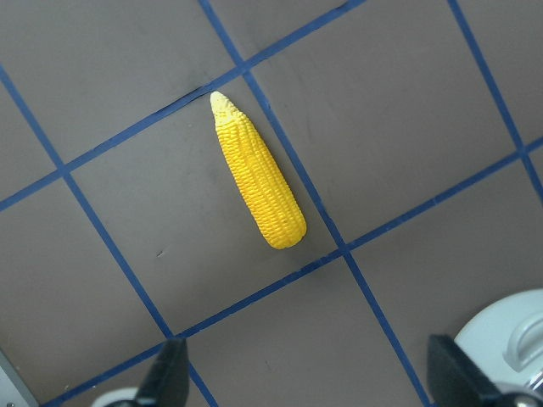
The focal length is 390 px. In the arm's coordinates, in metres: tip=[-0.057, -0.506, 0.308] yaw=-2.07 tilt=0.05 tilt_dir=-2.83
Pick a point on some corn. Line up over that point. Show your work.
Corn: at (268, 197)
Where the gripper would land: (277, 225)
Offset right in the picture: about -0.009 m
Offset up in the picture: about 0.031 m
Picture right, in the arm's axes = (cos(yaw), sin(yaw)) = (cos(-2.07), sin(-2.07)) = (-0.479, -0.878)
Picture up, in the arm's axes = (-sin(yaw), cos(yaw)) = (0.878, -0.479)
Move = offset right * picture right + offset up * picture up = -0.009 * (-0.479, -0.878) + 0.031 * (0.878, -0.479) = (0.032, -0.007) m
New position = tip + move = (-0.057, -0.506) + (0.032, -0.007) = (-0.025, -0.513) m
Distance to move = sqrt(0.032^2 + (-0.007)^2) = 0.033 m
Lined up before moving (within 0.02 m)? 0.033 >= 0.02, so no
